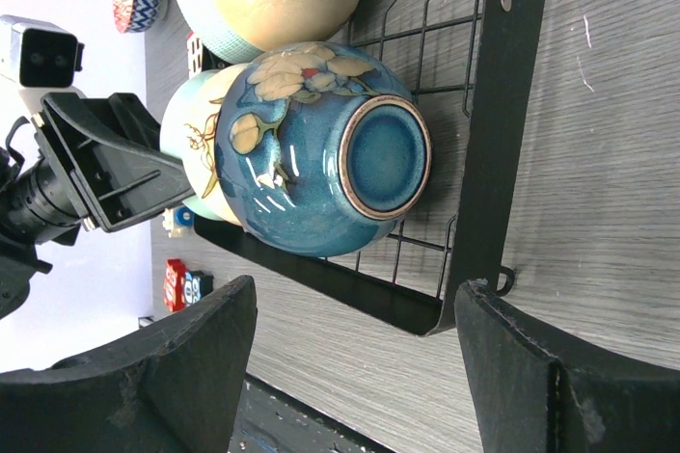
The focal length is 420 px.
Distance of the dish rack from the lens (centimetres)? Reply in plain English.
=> 17.5 cm.
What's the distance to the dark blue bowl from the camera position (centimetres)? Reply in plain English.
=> It's 18.4 cm away.
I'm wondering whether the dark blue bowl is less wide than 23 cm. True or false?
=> true
